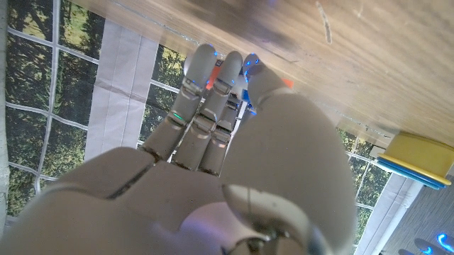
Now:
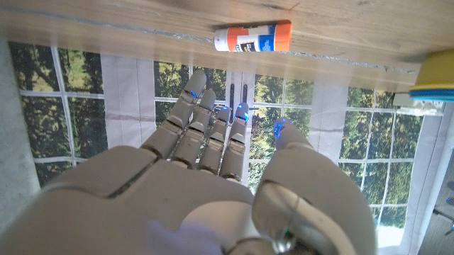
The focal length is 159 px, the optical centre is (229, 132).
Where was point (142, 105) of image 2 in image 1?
[136, 83]
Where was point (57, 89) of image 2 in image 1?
[50, 39]
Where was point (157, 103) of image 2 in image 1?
[152, 85]
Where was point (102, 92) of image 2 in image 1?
[98, 57]
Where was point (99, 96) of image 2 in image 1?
[94, 60]
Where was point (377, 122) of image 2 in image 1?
[352, 166]
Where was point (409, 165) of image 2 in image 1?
[368, 212]
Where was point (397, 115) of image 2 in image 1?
[370, 165]
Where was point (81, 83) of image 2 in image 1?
[77, 41]
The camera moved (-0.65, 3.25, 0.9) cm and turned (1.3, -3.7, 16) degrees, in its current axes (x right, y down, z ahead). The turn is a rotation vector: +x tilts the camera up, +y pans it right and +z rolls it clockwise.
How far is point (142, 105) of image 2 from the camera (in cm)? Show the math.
Same point in image 1: (136, 83)
Lens distortion: small
With the camera's turn undone = (136, 83) rotated by (-1.3, 3.7, -16) degrees = (141, 114)
Shift in y = 114 - 105 = 9 px, too small to triangulate
Depth by eye: about 53.6 cm
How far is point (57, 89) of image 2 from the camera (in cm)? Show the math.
Same point in image 1: (50, 39)
Lens distortion: small, but non-square pixels can throw off triangulation
Depth by eye: about 50.3 cm
